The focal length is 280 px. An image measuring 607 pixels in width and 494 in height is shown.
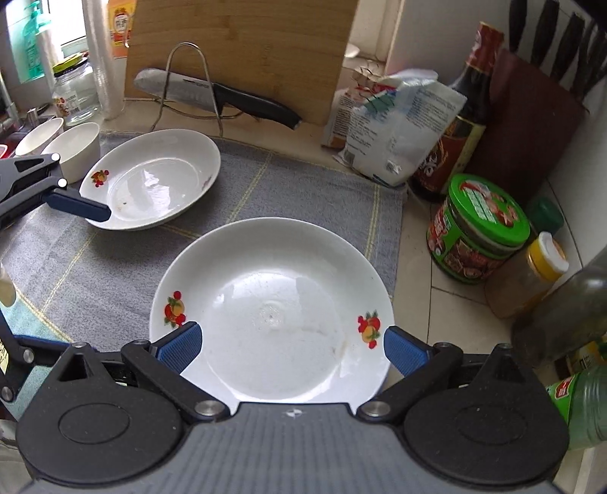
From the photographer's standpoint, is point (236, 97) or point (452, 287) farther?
point (236, 97)

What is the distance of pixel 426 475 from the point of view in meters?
0.033

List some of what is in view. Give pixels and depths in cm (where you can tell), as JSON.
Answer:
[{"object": "wire rack", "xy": [216, 106]}, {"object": "green-lidded jar", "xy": [478, 228], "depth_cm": 21.5}, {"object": "snack bag", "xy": [391, 129], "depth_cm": 28.8}, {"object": "cutting board", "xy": [243, 49], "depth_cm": 28.8}, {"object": "yellow-capped jar", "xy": [527, 281], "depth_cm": 20.7}]

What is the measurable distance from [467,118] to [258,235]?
254 millimetres

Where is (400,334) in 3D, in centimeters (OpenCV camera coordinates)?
(4.8, 3.3, 11.8)

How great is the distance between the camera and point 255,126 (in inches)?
15.80

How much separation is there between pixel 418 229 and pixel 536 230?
146mm

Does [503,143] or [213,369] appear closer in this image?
[213,369]

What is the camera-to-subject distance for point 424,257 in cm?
28.7

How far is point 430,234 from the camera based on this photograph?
288 millimetres

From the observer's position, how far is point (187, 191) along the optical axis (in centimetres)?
29.9

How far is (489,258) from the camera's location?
22.9 centimetres

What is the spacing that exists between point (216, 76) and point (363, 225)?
279 mm

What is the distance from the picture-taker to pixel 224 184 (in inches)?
12.59

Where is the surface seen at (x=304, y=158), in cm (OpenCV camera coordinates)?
(1.4, -13.7, 36.3)

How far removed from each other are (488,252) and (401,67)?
0.276m

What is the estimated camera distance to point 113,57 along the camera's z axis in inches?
13.19

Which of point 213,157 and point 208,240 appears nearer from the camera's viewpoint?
point 208,240
